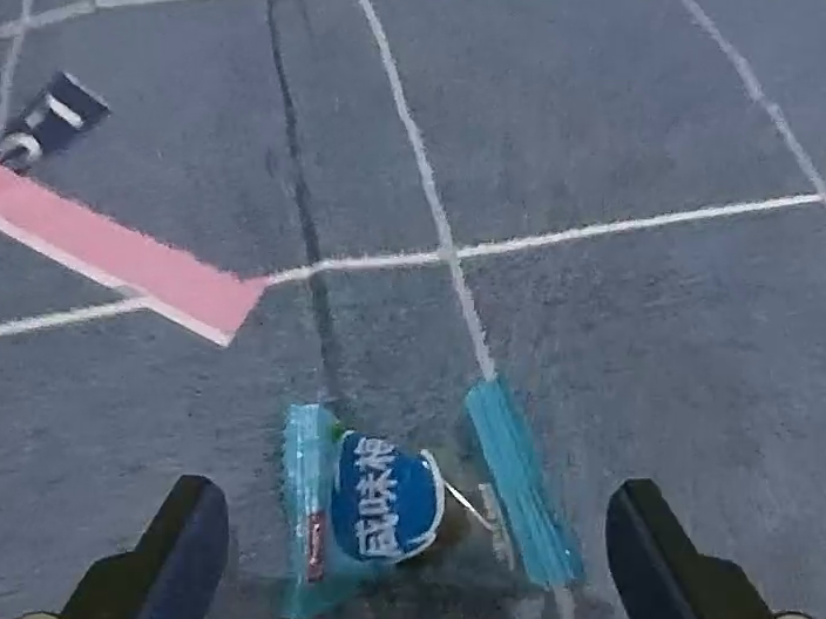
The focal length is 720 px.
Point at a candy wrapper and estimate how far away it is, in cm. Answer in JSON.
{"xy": [371, 512], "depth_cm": 12.4}
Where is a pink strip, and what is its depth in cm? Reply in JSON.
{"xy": [189, 291], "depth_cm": 16.6}
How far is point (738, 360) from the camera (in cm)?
16.8
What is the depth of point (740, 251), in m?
0.185
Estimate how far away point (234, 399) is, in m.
0.154
